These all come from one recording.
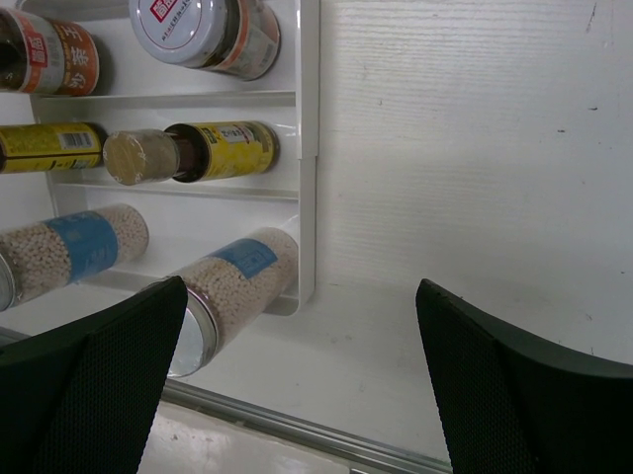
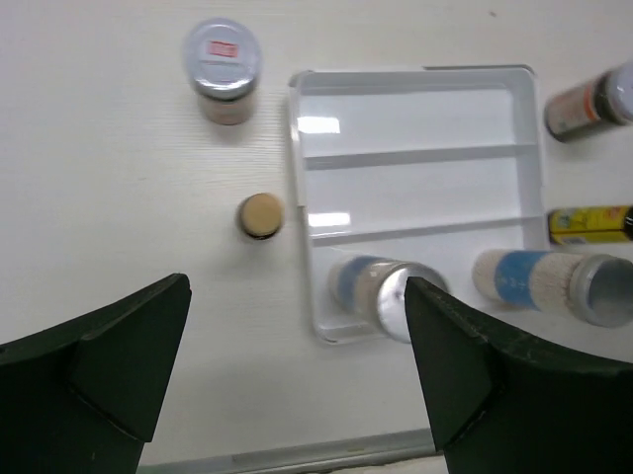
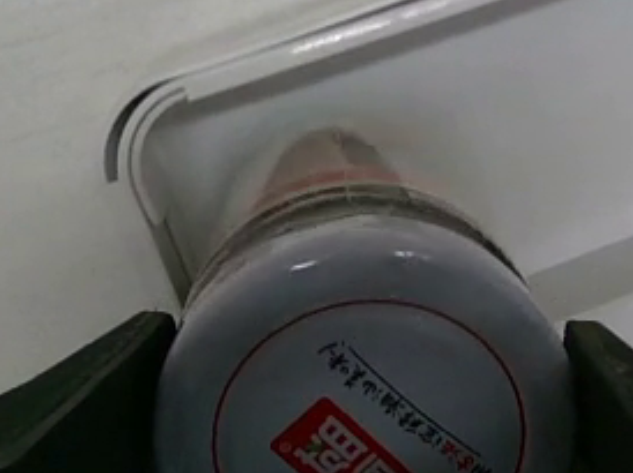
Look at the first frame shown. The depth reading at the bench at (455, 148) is 288 mm.
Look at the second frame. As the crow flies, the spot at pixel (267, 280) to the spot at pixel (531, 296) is 256 mm.
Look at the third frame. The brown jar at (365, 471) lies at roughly 121 mm from the camera.
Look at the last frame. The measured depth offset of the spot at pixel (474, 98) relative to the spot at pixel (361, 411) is 109 mm.
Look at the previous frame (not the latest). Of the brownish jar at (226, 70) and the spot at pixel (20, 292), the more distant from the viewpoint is the spot at pixel (20, 292).
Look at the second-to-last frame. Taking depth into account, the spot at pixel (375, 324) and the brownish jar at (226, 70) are 232 mm apart.
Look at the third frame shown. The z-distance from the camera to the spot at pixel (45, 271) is 237 mm.
